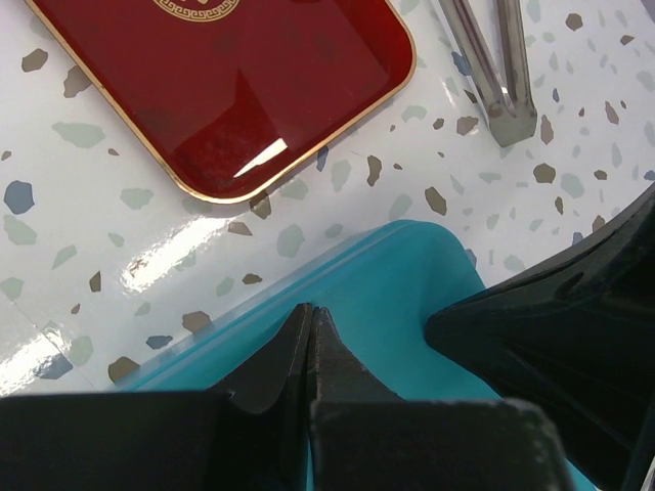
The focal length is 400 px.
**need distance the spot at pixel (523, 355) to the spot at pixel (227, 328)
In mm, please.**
104 millimeters

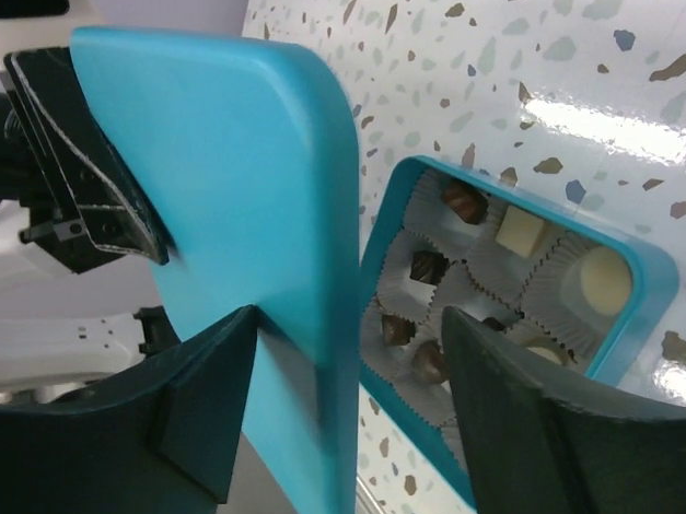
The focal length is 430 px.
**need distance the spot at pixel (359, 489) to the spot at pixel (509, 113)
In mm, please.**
379 millimeters

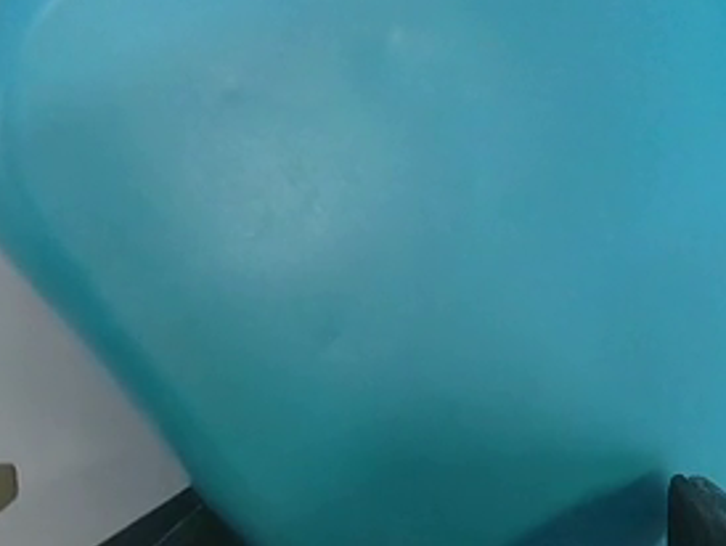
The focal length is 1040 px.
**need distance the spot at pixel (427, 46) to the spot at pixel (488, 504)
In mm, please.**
59 millimeters

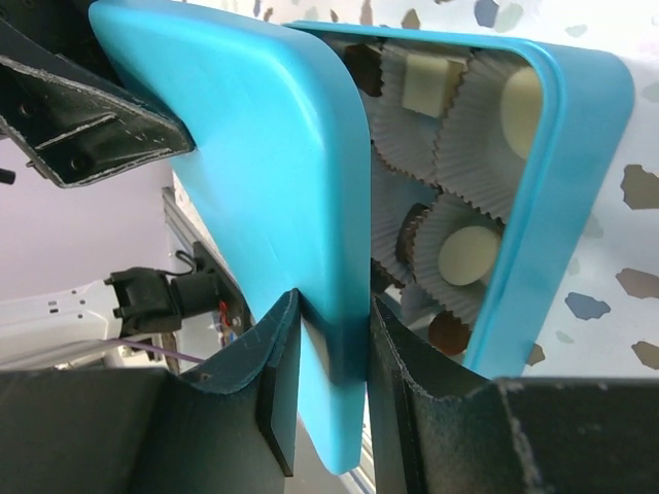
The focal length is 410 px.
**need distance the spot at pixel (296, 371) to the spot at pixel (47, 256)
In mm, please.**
786 millimeters

